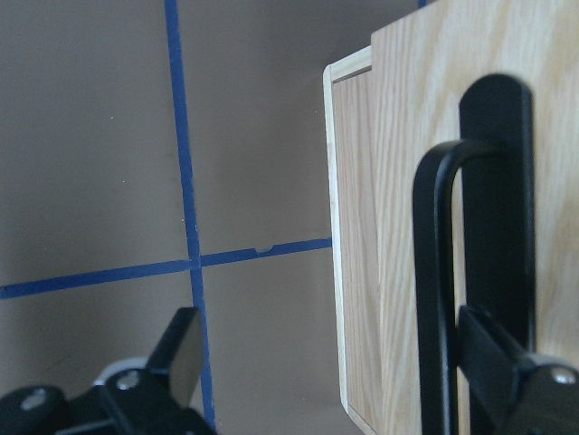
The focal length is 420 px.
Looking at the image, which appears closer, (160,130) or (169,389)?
(169,389)

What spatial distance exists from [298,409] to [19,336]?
0.829 ft

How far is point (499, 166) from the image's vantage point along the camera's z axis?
15.8 centimetres

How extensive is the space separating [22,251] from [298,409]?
0.923ft

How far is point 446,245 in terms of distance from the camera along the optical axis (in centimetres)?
13.9

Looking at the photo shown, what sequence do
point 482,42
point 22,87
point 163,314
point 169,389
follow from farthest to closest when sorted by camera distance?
point 163,314, point 22,87, point 482,42, point 169,389

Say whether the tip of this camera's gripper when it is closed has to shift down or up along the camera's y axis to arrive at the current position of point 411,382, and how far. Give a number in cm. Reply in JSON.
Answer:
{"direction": "down", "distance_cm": 5.2}

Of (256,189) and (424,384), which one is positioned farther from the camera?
(256,189)

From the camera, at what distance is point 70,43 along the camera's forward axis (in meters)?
0.305

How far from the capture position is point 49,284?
0.319m

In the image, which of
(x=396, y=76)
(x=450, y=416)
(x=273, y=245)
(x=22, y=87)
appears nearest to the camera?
(x=450, y=416)

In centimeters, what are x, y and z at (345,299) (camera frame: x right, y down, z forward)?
(4.5, 7.8, 39.5)

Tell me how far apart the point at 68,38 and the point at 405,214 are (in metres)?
0.268

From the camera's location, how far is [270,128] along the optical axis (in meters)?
0.369

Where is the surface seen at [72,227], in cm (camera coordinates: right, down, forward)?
(-17.0, 0.8, 32.1)

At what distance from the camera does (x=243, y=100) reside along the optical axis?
357mm

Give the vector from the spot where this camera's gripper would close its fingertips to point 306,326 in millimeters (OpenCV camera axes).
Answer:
(-3, 68, 248)

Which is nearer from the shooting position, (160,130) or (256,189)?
(160,130)

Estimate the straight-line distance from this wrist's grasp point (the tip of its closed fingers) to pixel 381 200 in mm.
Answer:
101

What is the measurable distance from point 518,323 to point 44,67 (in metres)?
0.332

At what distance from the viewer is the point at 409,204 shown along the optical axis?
0.219 m

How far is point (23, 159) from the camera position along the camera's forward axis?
303 mm

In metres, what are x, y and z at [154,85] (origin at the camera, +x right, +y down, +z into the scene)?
(-0.111, -0.102, 0.330)

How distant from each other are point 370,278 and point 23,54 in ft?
1.003

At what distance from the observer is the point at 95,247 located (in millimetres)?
328

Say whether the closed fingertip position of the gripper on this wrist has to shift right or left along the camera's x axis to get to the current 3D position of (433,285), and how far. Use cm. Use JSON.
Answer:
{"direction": "right", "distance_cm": 3.4}

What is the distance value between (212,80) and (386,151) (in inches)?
7.12
